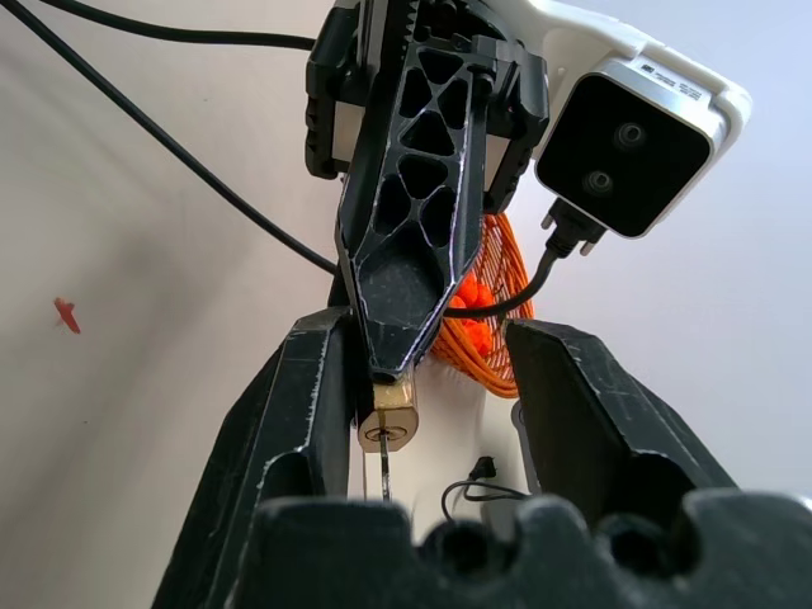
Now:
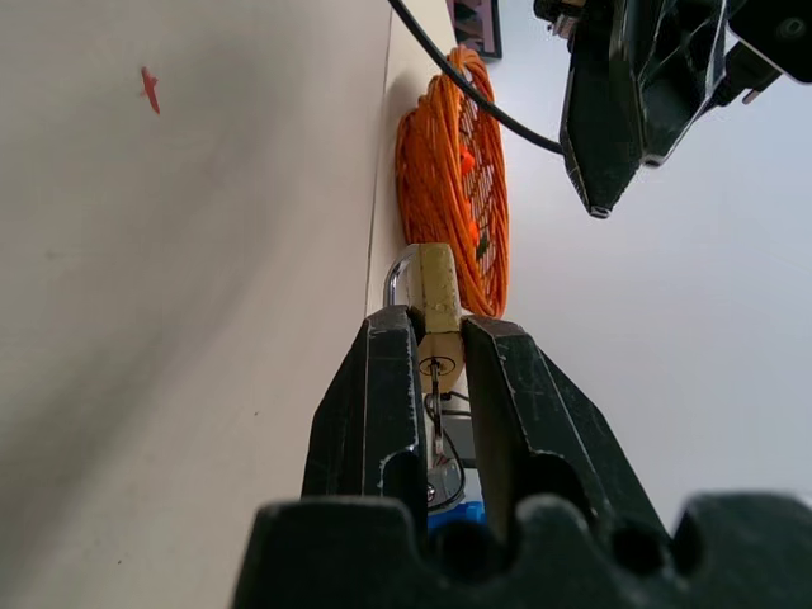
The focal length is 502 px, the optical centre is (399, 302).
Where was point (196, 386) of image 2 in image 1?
[154, 575]
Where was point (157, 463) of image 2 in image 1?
out of view
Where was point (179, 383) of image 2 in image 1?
[132, 581]
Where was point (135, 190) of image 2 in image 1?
[59, 420]
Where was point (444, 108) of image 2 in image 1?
hidden
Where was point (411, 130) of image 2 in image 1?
hidden
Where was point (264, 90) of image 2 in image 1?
[205, 261]
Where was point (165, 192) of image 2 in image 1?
[95, 406]
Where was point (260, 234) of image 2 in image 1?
[218, 397]
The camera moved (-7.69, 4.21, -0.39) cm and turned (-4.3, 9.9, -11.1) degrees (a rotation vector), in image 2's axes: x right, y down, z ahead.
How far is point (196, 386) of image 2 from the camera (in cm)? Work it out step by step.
Same point in image 1: (154, 575)
Lens distortion: small
With the camera's turn undone = (154, 575) rotated by (4.3, -9.9, 11.1) degrees = (-3, 492)
Shift in x = -3 - 196 = -199 px
Pixels from centre = -3 - 399 = -402 px
Depth = (focal length * move right - pixels from centre * move ahead) / shift = (502 * (-7.69) - (-402) * (-0.39)) / (-199) = (-3860.38 - 156.78) / (-199) = -4017.16 / (-199) = 20.2 cm
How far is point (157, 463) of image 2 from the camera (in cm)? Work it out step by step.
Same point in image 1: out of view, so can't triangulate
Depth ~ 17.6 cm
